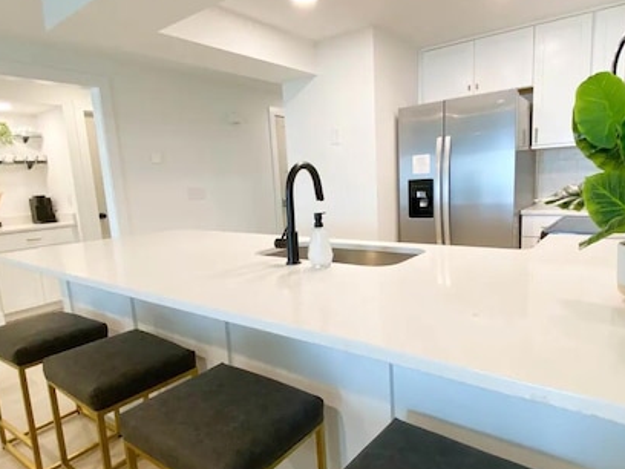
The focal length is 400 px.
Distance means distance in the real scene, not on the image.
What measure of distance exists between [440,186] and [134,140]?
2.77 m

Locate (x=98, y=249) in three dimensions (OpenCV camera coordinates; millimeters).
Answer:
(-1015, 73, 1995)

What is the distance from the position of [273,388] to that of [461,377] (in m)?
0.64

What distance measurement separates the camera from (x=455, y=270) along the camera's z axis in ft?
3.95

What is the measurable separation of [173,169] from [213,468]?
366cm

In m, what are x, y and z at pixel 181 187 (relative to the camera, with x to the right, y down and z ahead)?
(-1.32, -0.47, 4.22)

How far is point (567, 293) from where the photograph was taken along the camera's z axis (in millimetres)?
911

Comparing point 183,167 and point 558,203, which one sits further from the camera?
point 183,167

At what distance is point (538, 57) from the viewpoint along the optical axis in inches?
123

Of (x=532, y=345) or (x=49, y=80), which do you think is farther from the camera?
(x=49, y=80)

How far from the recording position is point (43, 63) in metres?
3.21

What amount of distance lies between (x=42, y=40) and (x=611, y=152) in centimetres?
373

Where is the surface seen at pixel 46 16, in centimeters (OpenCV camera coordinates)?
(-148, -122, 240)

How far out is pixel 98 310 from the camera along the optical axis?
2.12 meters

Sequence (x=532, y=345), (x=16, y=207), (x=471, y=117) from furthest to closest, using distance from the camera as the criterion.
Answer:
(x=16, y=207) → (x=471, y=117) → (x=532, y=345)

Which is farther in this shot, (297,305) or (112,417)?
(112,417)

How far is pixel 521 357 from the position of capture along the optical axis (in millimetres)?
611

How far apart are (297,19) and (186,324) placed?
2.44 m

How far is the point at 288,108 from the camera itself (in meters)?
3.87

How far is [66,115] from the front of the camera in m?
4.37

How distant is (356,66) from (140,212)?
7.72 ft

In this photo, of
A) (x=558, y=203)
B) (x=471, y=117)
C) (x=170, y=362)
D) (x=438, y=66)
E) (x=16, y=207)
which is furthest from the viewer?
(x=16, y=207)

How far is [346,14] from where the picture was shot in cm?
296
